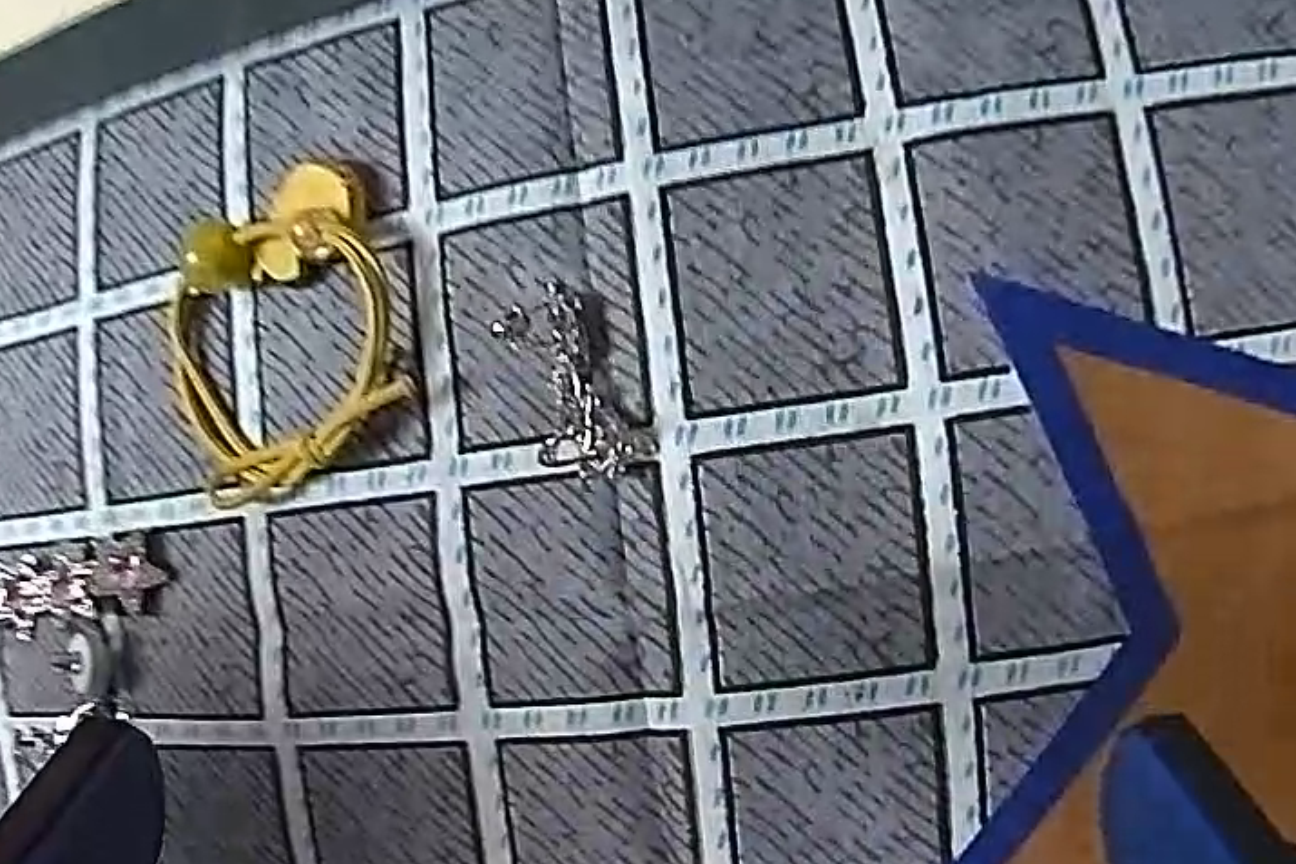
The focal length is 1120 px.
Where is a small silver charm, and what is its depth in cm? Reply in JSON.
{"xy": [591, 439], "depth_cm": 17.5}
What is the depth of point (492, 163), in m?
0.182
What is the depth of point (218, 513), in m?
0.194
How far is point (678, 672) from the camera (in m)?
0.169
